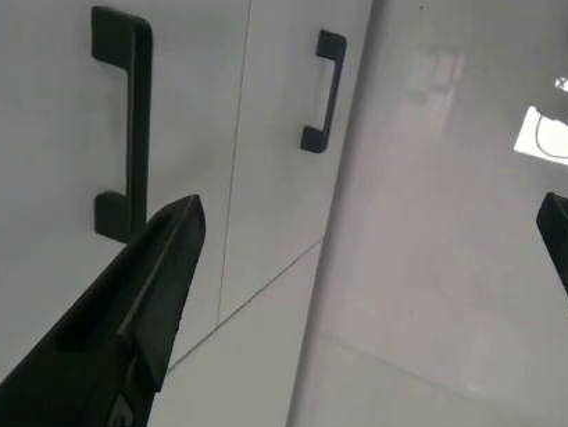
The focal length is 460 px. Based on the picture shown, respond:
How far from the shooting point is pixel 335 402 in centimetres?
78.9

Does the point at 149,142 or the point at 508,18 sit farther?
the point at 508,18

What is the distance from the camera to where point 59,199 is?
0.228 metres

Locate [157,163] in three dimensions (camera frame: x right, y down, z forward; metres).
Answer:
(-0.072, -0.028, 0.278)

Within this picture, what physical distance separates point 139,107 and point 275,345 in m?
0.382

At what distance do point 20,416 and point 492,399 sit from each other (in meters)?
0.715

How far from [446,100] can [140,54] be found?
44.7 centimetres

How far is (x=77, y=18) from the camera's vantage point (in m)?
0.210

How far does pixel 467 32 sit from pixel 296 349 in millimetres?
460

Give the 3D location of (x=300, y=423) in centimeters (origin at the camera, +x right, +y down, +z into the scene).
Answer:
(3.1, 39.1, 84.1)

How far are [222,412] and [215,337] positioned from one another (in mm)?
112

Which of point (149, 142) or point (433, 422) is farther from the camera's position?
point (433, 422)

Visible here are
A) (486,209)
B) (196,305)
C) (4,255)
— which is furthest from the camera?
(486,209)

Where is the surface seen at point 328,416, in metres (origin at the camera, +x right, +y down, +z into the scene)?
(0.079, 0.364, 0.804)

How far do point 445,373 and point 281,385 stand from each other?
0.255 m

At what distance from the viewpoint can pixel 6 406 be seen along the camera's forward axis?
7.3 cm

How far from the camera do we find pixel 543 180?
0.539m

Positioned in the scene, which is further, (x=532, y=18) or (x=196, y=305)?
(x=532, y=18)

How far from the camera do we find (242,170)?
0.362 m

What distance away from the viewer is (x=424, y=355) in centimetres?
68.2

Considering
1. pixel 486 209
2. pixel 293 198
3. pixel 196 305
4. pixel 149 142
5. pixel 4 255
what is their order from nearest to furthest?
1. pixel 4 255
2. pixel 149 142
3. pixel 196 305
4. pixel 293 198
5. pixel 486 209

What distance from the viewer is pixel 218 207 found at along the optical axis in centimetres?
34.9

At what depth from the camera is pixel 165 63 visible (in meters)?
0.261
